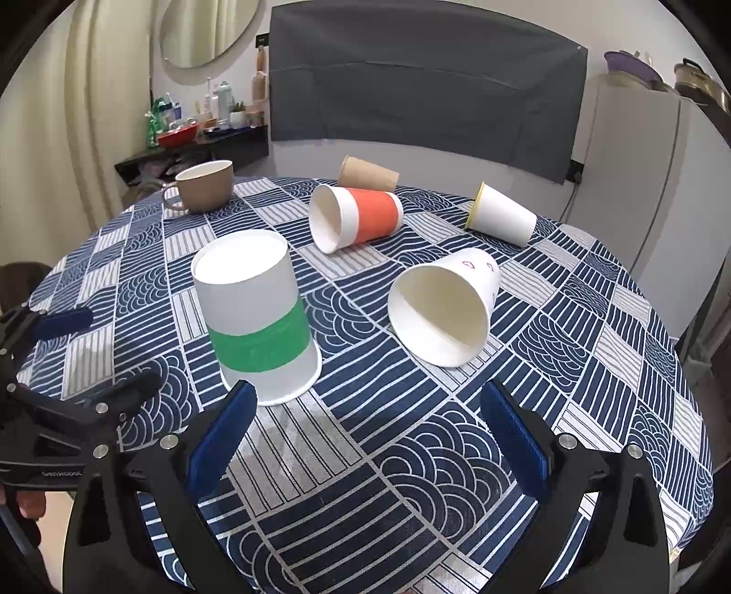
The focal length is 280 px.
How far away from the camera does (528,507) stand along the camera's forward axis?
11.5 cm

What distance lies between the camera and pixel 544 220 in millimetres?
448

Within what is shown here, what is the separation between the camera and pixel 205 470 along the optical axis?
62 mm

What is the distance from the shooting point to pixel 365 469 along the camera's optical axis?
0.140 meters

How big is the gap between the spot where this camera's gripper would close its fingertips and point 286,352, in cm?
5.1

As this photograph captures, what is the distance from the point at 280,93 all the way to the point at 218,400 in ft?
3.669

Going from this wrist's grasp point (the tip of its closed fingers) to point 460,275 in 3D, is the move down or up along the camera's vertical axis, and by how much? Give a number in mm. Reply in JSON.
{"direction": "up", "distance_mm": 53}

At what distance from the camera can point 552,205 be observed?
2.903ft

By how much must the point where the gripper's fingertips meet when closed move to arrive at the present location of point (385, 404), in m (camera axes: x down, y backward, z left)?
(0.029, -0.045, -0.013)

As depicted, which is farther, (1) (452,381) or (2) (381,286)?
(2) (381,286)

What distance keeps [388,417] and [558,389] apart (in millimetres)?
145

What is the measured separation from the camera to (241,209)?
0.400 meters

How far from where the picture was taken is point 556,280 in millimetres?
303

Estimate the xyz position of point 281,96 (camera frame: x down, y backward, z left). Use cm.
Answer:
(-80.2, -83.1, 31.8)

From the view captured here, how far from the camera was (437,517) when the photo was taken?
118 mm

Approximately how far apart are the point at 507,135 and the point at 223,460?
1.102 metres

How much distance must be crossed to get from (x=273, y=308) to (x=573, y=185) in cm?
119.1

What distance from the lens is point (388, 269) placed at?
0.287 meters

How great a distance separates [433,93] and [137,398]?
1057 millimetres

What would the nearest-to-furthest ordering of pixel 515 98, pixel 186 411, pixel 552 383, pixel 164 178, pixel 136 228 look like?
1. pixel 186 411
2. pixel 552 383
3. pixel 136 228
4. pixel 515 98
5. pixel 164 178

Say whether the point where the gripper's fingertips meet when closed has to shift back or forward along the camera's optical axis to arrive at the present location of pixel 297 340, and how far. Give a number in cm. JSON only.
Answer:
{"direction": "forward", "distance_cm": 2.7}

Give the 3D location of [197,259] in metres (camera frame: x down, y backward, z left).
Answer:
(-0.024, -0.129, 0.088)

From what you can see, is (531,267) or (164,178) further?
(164,178)

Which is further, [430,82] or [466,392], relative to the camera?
[430,82]

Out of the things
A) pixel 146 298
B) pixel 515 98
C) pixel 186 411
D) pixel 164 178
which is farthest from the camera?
pixel 164 178

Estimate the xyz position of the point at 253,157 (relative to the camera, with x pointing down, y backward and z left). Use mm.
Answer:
(-564, -915, 424)

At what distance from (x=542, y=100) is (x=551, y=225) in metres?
0.662
